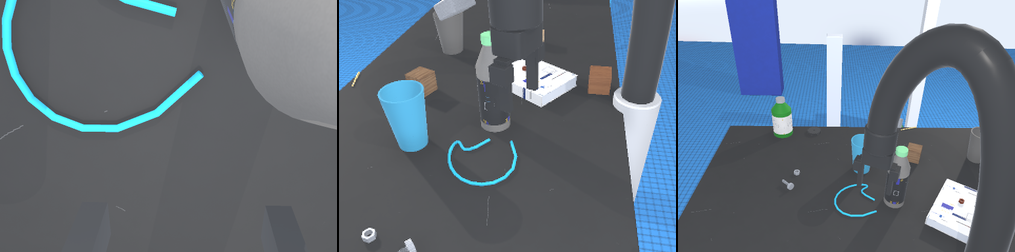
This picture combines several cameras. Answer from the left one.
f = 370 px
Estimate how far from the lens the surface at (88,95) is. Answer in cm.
24 cm
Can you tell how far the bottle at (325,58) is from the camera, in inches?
3 in
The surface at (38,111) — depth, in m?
0.25 m
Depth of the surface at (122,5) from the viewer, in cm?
21 cm
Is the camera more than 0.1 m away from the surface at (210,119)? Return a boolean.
true
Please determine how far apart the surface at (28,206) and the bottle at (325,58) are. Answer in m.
0.27 m
